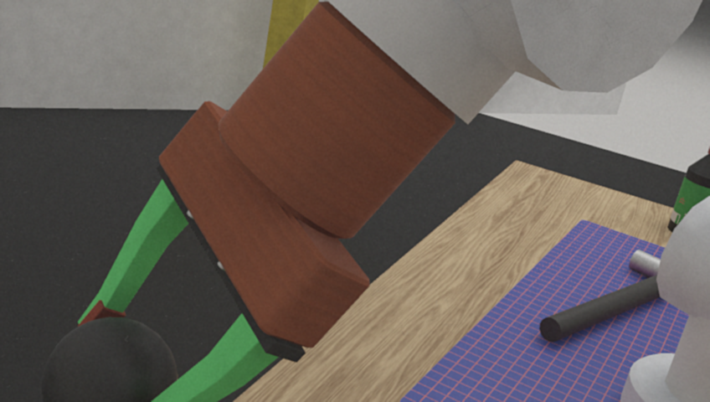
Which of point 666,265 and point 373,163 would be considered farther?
point 666,265

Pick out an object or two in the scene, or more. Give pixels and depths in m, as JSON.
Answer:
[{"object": "hammer", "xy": [606, 303], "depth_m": 0.870}]

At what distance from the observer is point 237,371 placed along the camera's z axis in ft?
1.042

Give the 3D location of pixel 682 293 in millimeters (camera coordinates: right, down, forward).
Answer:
(264, 75, 673)

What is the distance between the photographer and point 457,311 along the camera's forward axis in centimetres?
84.4

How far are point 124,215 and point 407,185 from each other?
1.406 m

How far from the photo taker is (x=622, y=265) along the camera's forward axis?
3.430 feet

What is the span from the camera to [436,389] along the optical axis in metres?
0.703

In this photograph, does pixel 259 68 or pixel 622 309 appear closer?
pixel 622 309

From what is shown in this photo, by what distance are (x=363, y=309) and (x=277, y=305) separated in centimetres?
51.7

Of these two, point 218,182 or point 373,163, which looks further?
point 218,182

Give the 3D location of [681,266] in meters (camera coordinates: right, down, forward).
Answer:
(0.261, 0.053, 0.667)

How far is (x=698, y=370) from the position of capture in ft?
2.209

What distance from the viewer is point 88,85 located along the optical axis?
4.048m

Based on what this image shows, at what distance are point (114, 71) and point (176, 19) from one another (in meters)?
0.400

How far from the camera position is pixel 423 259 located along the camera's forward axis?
950mm

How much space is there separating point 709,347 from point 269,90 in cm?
49.7

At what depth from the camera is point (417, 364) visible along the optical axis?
0.736 meters
